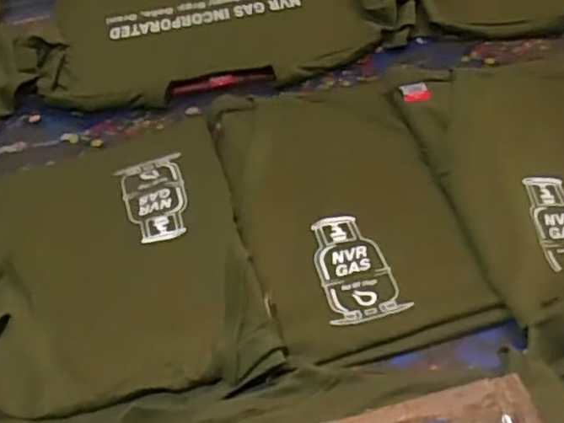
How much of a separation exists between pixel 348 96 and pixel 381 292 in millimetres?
282

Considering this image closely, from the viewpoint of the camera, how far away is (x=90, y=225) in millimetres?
682

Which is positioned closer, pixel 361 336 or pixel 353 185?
pixel 361 336

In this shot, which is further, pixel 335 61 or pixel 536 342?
pixel 335 61

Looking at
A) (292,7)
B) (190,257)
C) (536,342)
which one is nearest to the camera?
(536,342)

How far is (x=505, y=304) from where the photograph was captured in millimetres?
561

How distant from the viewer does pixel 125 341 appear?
58.4 centimetres

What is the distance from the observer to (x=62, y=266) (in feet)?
2.12

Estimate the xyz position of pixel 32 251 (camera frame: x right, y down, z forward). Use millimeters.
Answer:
(-243, 39, 659)

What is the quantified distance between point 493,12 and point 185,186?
0.51 metres

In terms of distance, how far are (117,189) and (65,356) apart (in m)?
0.20

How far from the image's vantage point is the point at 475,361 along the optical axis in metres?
0.54

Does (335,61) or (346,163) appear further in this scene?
(335,61)

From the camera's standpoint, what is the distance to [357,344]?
1.866 feet

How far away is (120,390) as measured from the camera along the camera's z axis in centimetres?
55.4

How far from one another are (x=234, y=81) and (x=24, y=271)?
346 mm

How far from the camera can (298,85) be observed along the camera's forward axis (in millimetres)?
828

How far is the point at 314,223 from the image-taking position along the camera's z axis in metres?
0.65

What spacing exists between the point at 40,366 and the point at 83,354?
34mm

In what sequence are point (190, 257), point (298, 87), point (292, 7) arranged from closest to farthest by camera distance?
point (190, 257), point (298, 87), point (292, 7)

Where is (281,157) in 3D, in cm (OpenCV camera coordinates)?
(-0.1, -5.7, 71.0)

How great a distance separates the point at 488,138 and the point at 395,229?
14.1 cm

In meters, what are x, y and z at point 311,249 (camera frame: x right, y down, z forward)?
(0.028, 0.037, 0.633)
